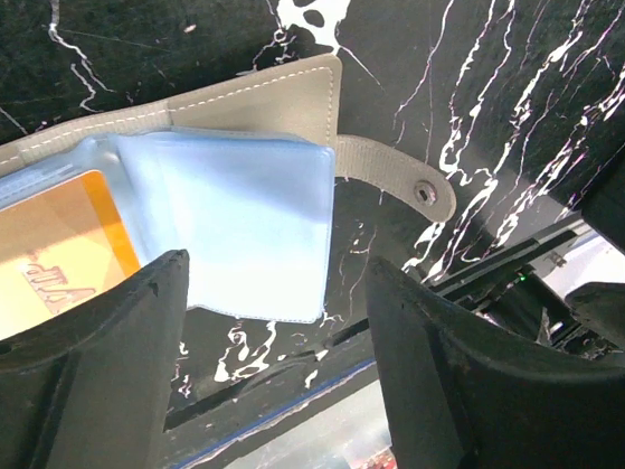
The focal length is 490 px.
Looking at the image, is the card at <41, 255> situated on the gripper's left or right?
left

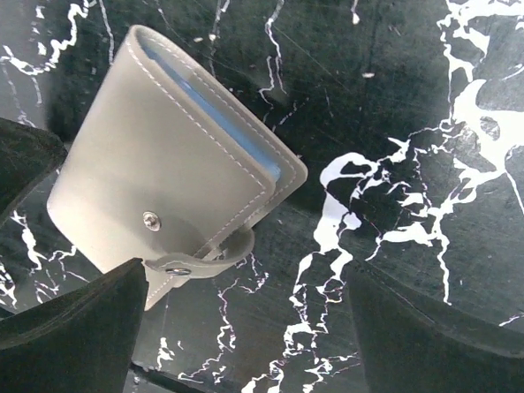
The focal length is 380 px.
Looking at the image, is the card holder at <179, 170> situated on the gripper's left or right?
left

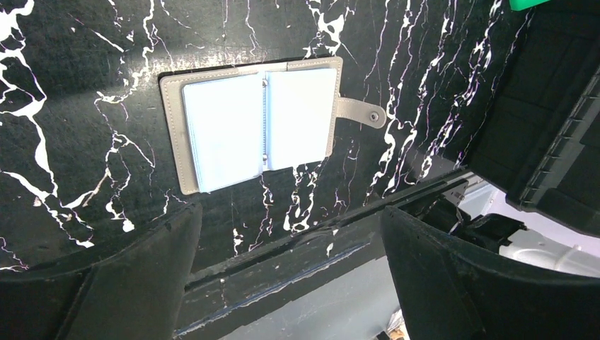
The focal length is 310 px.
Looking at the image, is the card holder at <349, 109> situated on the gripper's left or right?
right

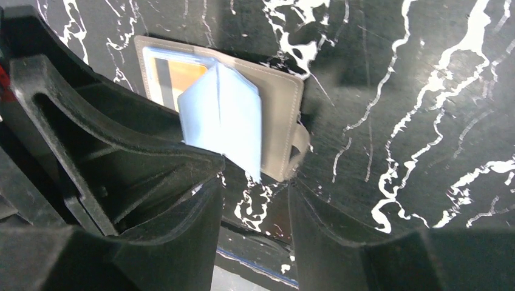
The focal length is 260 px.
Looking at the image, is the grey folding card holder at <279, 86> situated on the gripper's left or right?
right

